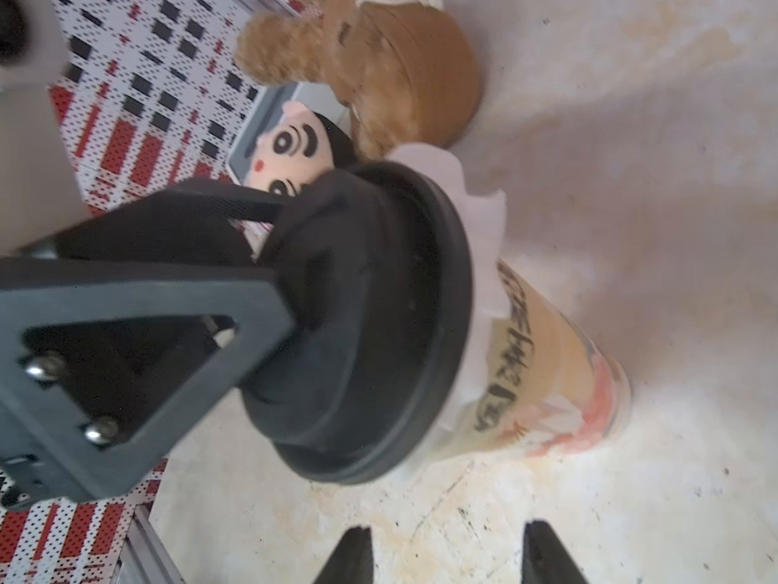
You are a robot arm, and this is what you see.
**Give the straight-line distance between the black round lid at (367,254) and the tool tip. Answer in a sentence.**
The gap from the gripper tips to the black round lid at (367,254) is around 2.6 in.

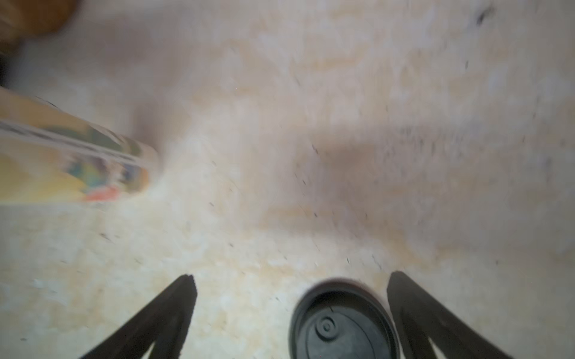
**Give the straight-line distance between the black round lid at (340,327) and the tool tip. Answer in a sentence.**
The gap from the gripper tips to the black round lid at (340,327) is around 4.0 in.

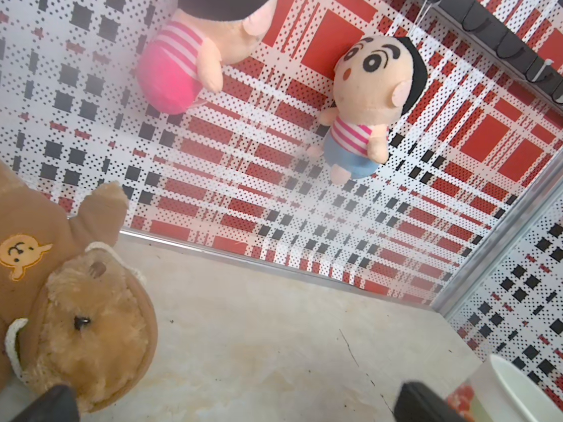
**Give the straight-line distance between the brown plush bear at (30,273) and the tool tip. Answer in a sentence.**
The gap from the gripper tips to the brown plush bear at (30,273) is around 9.6 in.

